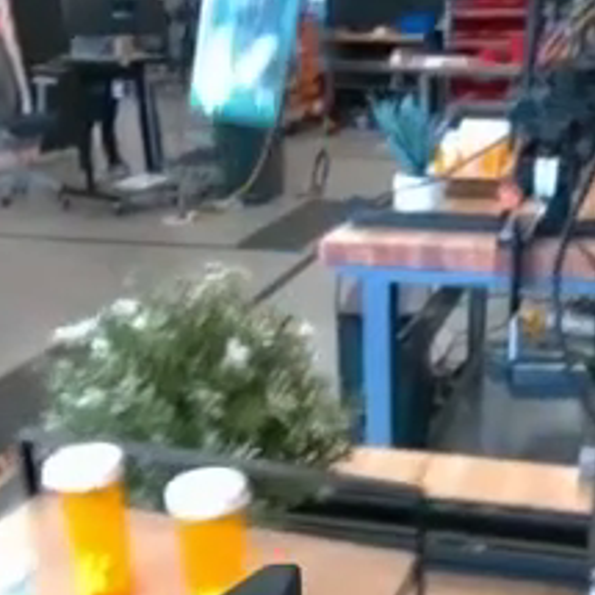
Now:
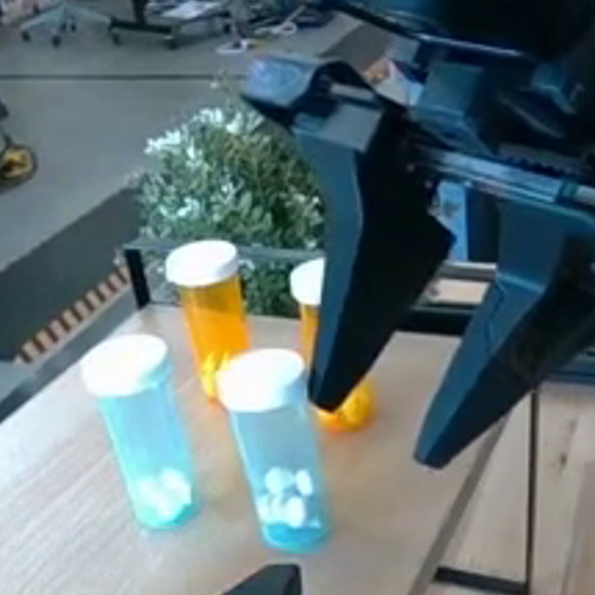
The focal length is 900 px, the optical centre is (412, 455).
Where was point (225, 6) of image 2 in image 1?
[174, 181]
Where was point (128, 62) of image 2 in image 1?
[75, 225]
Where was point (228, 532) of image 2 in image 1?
out of view
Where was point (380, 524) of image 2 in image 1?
out of view
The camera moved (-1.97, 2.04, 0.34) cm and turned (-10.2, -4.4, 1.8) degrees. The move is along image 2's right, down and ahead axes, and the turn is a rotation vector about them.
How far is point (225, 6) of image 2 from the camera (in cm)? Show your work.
In image 1: (174, 181)
Lens distortion: small
With the camera's turn undone = (174, 181) rotated by (10.2, 4.4, -1.8) degrees = (221, 8)
Parallax in x = 221 - 225 = -4 px, too small to triangulate
Depth ≈ 521.3 cm
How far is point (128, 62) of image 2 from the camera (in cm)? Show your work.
In image 1: (75, 225)
Lens distortion: small
With the camera's turn undone = (75, 225) rotated by (10.2, 4.4, -1.8) degrees = (124, 63)
Parallax in x = 124 - 128 = -4 px, too small to triangulate
Depth ≈ 498.9 cm
